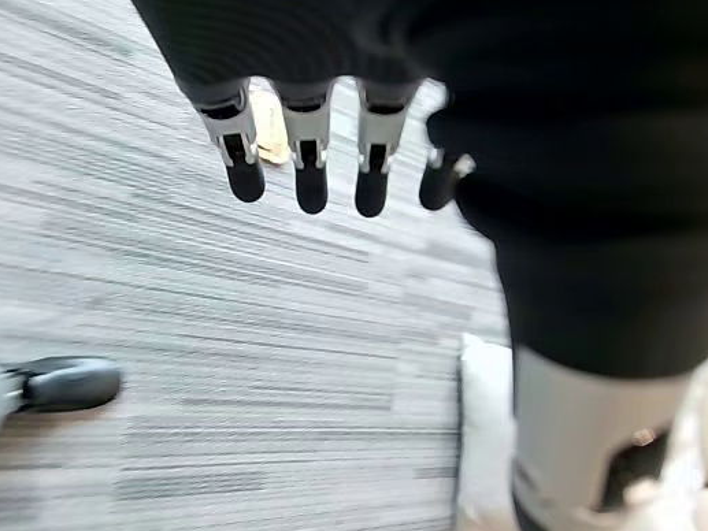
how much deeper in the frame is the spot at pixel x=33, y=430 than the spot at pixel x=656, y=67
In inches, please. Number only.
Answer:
19.4
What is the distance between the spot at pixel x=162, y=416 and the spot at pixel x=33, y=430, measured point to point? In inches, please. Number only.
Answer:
5.5
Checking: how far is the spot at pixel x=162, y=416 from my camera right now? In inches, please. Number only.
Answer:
23.6
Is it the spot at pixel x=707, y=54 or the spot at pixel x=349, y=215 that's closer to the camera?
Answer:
spot at pixel x=707, y=54
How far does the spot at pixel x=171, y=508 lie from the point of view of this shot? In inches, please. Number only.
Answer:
23.5
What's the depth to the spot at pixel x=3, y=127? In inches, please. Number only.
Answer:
21.1
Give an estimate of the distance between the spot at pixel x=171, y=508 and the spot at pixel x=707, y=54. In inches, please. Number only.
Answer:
28.3
